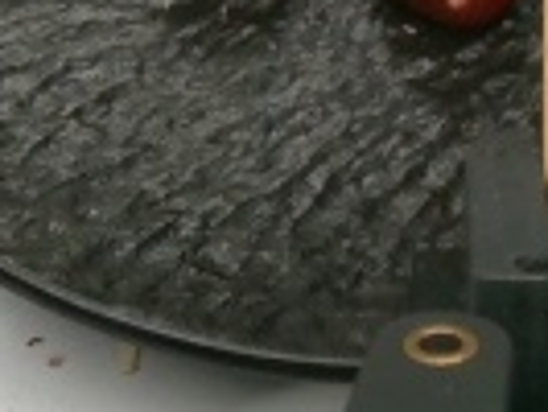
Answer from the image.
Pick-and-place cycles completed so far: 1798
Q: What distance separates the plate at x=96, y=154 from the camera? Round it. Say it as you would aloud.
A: fifteen centimetres
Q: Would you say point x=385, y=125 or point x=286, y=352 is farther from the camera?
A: point x=385, y=125
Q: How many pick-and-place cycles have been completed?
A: 1798 cycles.
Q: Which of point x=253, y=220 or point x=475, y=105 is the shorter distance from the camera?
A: point x=253, y=220
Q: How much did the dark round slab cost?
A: Can't tell from the photo.
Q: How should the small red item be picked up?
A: Grip it gently around its sides so it isn't squashed or knocked away.
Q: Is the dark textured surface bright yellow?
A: No, it is dark grey to black.
